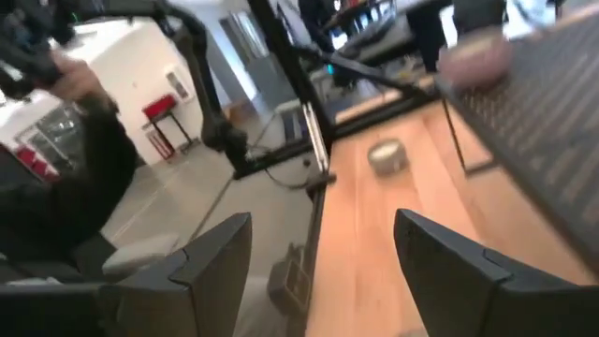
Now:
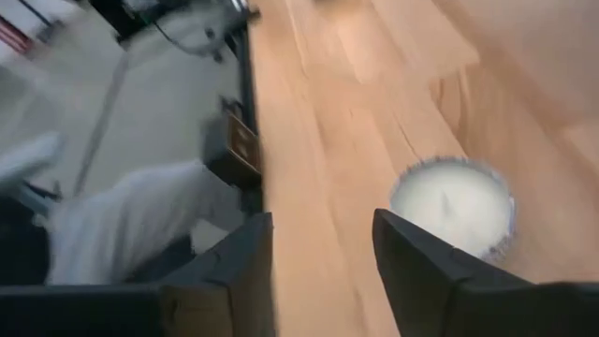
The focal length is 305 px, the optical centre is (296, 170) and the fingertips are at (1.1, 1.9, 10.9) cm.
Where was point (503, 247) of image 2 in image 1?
out of view
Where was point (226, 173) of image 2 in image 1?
[281, 305]
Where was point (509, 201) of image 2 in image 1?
out of view
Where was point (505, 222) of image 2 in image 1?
out of view
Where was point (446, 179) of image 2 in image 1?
out of view
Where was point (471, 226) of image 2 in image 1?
out of view
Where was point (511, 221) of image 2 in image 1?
out of view
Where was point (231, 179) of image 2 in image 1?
[283, 309]
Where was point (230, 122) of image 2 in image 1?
[291, 266]
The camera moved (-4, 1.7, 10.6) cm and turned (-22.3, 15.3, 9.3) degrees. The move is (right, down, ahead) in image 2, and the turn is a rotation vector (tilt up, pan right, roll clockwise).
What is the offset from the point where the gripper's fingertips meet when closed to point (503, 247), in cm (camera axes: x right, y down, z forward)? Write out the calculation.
In image 1: out of view, so can't triangulate
Depth ≈ 13.3 cm
Right of the camera = (x − centre x) × depth ÷ focal length = (503 − 296) × 13.3 ÷ 305 = 9.0 cm
Down from the camera = (y − centre y) × depth ÷ focal length = (247 − 170) × 13.3 ÷ 305 = 3.4 cm
Offset = (right, down, depth) − fingertips = (9.0, 3.4, 13.3) − (1.1, 1.9, 10.9) = (7.9, 1.5, 2.4) cm
Would the fingertips close on that exact spot? no
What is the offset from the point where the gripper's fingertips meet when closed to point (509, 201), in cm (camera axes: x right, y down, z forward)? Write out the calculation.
In image 1: out of view, so can't triangulate
Depth ≈ 14.0 cm
Right of the camera = (x − centre x) × depth ÷ focal length = (509 − 296) × 14.0 ÷ 305 = 9.8 cm
Down from the camera = (y − centre y) × depth ÷ focal length = (201 − 170) × 14.0 ÷ 305 = 1.4 cm
Offset = (right, down, depth) − fingertips = (9.8, 1.4, 14.0) − (1.1, 1.9, 10.9) = (8.7, -0.5, 3.1) cm
Would the fingertips close on that exact spot? no
